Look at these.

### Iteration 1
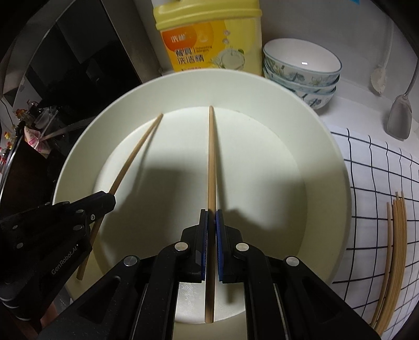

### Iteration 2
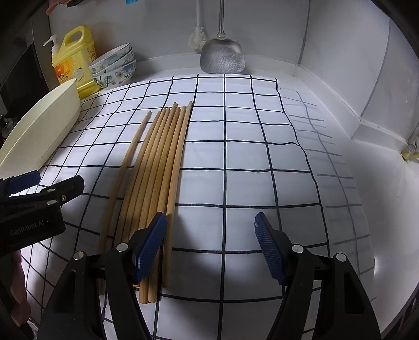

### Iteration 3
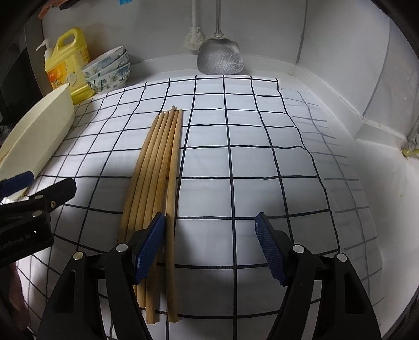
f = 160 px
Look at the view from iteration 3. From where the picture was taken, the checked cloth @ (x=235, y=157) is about 0.160 meters away.
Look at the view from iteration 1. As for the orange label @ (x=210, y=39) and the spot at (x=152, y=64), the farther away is the spot at (x=152, y=64).
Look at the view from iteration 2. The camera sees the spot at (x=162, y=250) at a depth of 0.114 meters.
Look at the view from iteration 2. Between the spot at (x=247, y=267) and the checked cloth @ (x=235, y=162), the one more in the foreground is the spot at (x=247, y=267).
